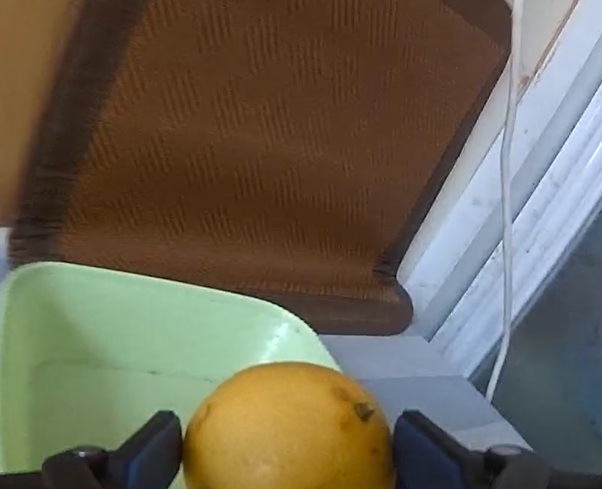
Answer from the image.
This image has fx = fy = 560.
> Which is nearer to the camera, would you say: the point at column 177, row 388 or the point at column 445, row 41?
the point at column 177, row 388
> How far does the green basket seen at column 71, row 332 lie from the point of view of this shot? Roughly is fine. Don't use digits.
two hundred seventy millimetres
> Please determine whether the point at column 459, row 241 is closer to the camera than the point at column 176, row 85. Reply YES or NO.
NO
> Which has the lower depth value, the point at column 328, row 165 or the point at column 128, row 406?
the point at column 128, row 406
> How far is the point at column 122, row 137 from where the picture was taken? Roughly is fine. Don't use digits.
three hundred forty-four millimetres
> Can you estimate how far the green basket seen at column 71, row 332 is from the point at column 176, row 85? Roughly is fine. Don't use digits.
one hundred sixty-six millimetres
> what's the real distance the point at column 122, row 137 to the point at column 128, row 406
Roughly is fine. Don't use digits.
one hundred seventy millimetres
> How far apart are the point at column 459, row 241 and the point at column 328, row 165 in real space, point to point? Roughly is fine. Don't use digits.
two hundred fourteen millimetres
